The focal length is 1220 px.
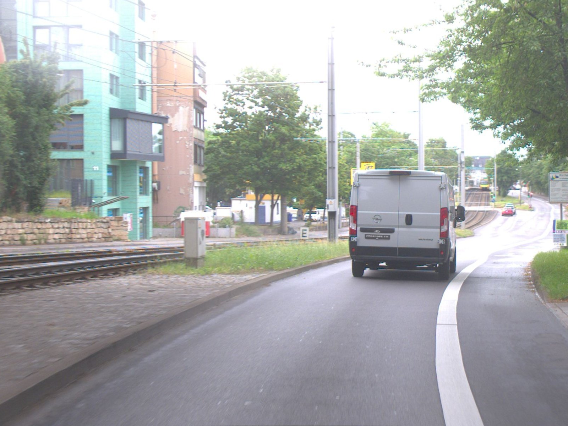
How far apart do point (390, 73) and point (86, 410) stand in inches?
744

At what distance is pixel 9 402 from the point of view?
26.3 feet

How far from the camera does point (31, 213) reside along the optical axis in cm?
5769

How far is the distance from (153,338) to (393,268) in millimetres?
12697

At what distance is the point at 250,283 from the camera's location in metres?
19.9

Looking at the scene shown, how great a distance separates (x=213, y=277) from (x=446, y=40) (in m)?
7.57

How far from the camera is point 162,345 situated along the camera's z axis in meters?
12.2

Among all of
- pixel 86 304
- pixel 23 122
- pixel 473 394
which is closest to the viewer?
pixel 473 394

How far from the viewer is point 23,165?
58660 millimetres

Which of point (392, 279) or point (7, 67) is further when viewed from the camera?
point (7, 67)

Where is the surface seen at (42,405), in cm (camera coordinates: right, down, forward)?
(-170, 135, 856)

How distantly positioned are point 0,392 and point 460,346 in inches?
222

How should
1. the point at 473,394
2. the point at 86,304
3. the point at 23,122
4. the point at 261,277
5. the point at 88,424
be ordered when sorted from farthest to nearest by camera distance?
the point at 23,122 → the point at 261,277 → the point at 86,304 → the point at 473,394 → the point at 88,424

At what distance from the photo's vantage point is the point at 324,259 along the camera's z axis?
29185 mm

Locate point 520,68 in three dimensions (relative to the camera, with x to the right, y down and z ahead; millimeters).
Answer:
(4989, -3031, 25629)

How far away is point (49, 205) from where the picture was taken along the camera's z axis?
2387 inches

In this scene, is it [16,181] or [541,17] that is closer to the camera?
[541,17]

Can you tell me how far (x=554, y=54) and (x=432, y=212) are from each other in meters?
3.95

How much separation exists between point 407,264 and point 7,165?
35228mm

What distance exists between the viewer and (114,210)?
79295 millimetres

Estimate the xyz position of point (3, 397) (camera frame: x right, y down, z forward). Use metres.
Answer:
(-1.92, 1.25, 8.33)

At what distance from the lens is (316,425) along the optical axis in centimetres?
816

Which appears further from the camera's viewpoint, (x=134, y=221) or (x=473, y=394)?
(x=134, y=221)
